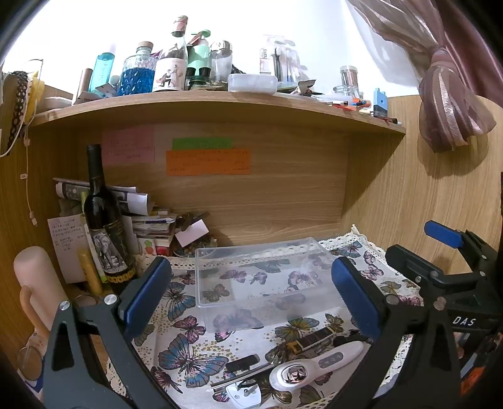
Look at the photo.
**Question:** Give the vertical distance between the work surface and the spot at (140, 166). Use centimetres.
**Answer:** 21.2 centimetres

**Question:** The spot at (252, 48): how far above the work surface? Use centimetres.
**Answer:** 53.1 centimetres

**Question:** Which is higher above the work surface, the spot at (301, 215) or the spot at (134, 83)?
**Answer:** the spot at (134, 83)

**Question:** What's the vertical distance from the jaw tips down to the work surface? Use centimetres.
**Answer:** 19.6 centimetres

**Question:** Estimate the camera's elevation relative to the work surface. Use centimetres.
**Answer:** 27.2 centimetres

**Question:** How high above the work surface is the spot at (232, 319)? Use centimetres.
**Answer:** 3.3 centimetres

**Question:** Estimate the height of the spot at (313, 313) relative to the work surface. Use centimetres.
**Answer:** 0.0 centimetres

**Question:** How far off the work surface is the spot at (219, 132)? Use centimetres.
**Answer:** 28.5 centimetres

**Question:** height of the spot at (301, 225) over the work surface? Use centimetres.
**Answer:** 3.1 centimetres

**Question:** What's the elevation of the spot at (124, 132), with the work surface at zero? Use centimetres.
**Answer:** 29.8 centimetres

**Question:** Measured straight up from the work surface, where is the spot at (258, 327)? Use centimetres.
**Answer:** 0.0 centimetres

